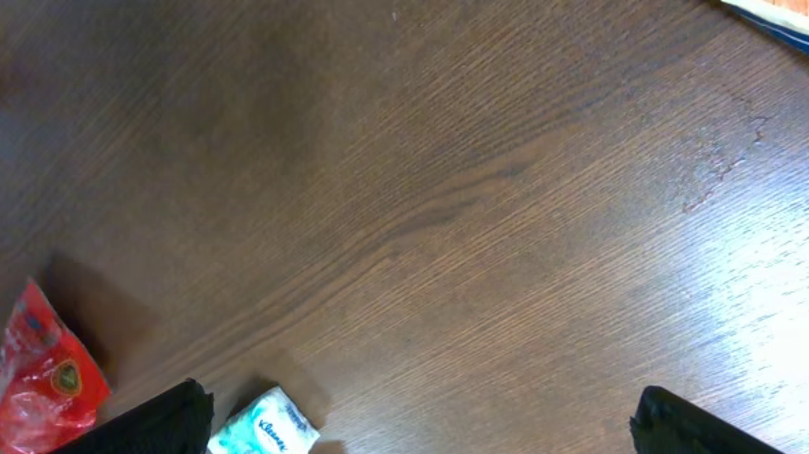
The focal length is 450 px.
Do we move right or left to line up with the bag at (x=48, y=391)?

I'm going with left.

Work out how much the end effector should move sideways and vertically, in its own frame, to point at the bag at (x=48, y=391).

Move 29.0 cm left and 17.5 cm down.

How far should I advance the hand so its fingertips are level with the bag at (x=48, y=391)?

Approximately 18.9 cm.

